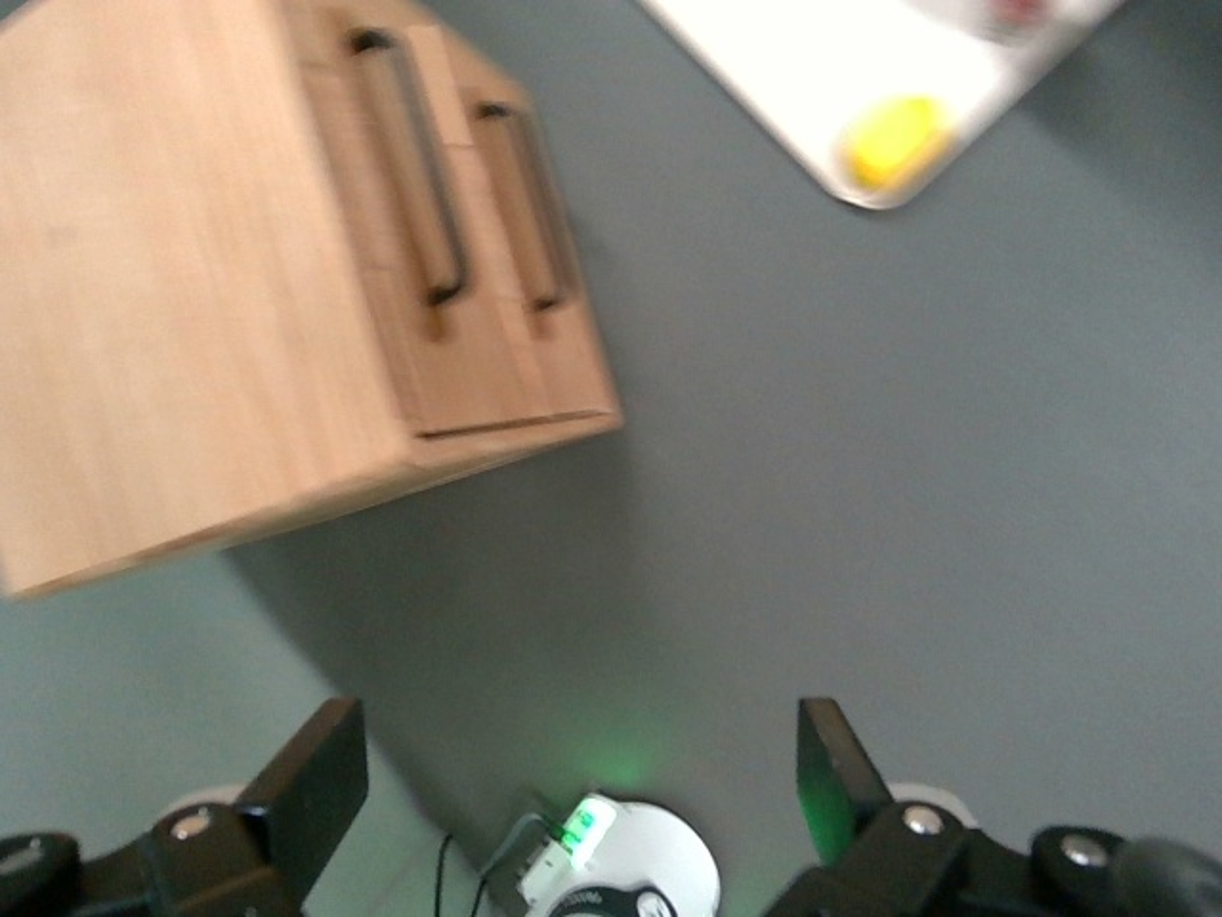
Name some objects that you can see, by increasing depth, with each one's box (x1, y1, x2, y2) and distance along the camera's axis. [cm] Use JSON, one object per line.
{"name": "wooden cabinet", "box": [0, 0, 621, 594], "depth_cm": 39.2}
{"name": "yellow object", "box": [844, 96, 953, 191], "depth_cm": 56.3}
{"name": "white tray", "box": [640, 0, 1123, 208], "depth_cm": 60.2}

